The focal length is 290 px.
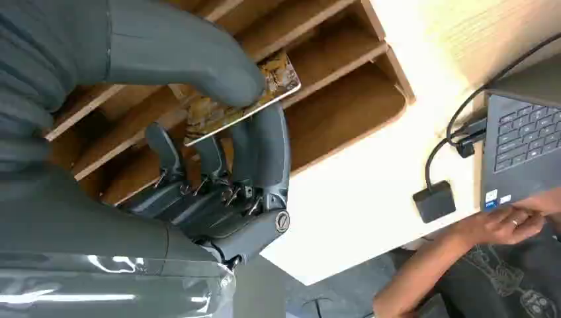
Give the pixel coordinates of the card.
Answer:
[215,118]

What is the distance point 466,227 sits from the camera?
45.7cm

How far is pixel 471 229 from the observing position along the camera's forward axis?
45.4 centimetres

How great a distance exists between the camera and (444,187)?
37.0cm
